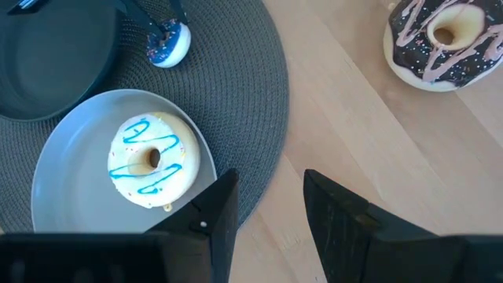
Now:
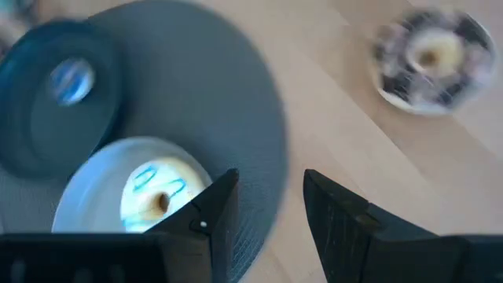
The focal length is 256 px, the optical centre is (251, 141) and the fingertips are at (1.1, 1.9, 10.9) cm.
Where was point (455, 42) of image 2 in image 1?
[477, 18]
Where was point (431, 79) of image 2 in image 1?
[446, 54]
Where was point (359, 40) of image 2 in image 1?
[377, 7]
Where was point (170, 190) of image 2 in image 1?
[161, 145]
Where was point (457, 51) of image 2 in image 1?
[478, 27]
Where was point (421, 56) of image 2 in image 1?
[440, 30]
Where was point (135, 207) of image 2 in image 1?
[124, 160]
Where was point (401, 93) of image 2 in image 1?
[413, 67]
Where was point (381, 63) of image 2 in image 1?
[395, 32]
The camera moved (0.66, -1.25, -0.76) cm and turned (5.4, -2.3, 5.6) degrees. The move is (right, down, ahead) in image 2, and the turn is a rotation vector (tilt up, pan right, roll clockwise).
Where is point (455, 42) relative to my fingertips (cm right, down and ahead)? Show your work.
In image 1: (477, 18)
Lens distortion: small
With the camera's turn undone = (477, 18) rotated by (-5.4, 2.3, -5.6) degrees = (473, 21)
Disparity in y = 21 − 42 = -21 px
Pixels from centre = 21 − 141 = -120 px
Depth = (focal length × move down − pixels from centre × move ahead) ÷ disparity = (256 × (-1.25) − (-120) × (-0.76)) ÷ (-21) = (-320 − 91.2) ÷ (-21) = -411.2 ÷ (-21) = 19.6 cm
Right of the camera ≈ 15.9 cm
Down from the camera ≈ -7.7 cm
From the fingertips = (right, down, depth) − fingertips = (15.9, -7.7, 19.6) − (1.1, 1.9, 10.9) = (14.8, -9.6, 8.7) cm
Between the fingers? no
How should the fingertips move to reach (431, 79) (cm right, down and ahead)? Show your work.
In image 1: (446, 54)
Lens distortion: small
With the camera's turn undone = (446, 54) rotated by (-5.4, 2.3, -5.6) degrees = (448, 59)
Disparity in y = 59 − 79 = -20 px
Pixels from centre = 59 − 141 = -82 px
Depth = (focal length × move down − pixels from centre × move ahead) ÷ disparity = (256 × (-1.25) − (-82) × (-0.76)) ÷ (-20) = (-320 − 62.32) ÷ (-20) = -382.32 ÷ (-20) = 19.1 cm
Right of the camera ≈ 13.6 cm
Down from the camera ≈ -4.8 cm
From the fingertips = (right, down, depth) − fingertips = (13.6, -4.8, 19.1) − (1.1, 1.9, 10.9) = (12.5, -6.7, 8.2) cm
Between the fingers? no
